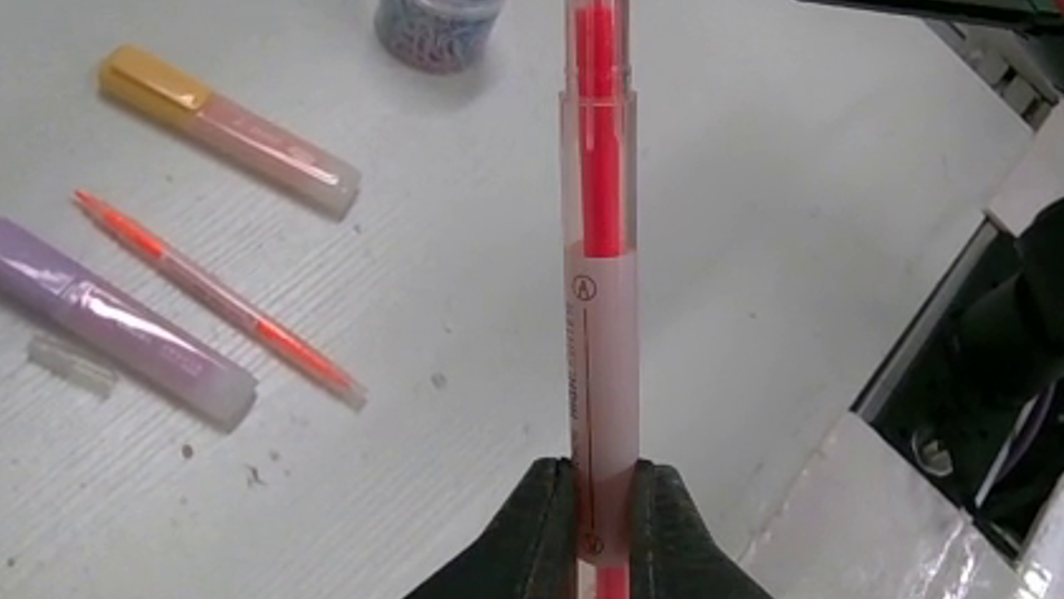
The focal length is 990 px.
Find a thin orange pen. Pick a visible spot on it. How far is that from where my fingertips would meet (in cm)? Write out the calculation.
Where the fingertips would meet: pixel (612, 481), depth: about 14.9 cm
Thin orange pen: pixel (175, 269), depth: about 41.4 cm
Ahead = object depth - fingertip depth = 41.4 - 14.9 = 26.5 cm
Right of the fingertips: about -19.4 cm
Down from the fingertips: about -6.0 cm
Total distance = sqrt(ahead^2 + right^2 + down^2) = sqrt(26.5^2 + (-19.4)^2 + (-6.0)^2) = 33.4 cm
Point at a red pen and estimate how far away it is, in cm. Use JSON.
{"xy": [597, 104], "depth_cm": 12.3}
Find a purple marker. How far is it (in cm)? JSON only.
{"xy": [1, 251], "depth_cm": 37.6}
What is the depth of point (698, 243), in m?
0.54
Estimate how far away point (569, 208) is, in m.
0.13
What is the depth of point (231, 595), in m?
0.38
